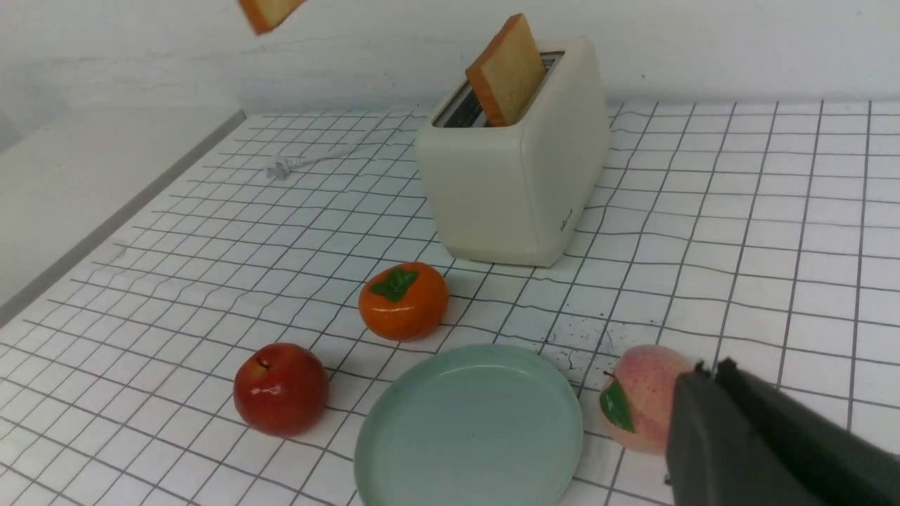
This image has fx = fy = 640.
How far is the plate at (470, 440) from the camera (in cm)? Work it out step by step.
True size: about 18.4 cm
Edge pixels: (362, 425), (581, 425)
Size in the image = 581 - 362 = 219 px
Depth = focal length * true size / size in the image = 640 * 18.4 / 219 = 53.8 cm
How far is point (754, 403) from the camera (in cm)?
9.7
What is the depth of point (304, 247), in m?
0.818
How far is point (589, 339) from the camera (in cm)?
57.1
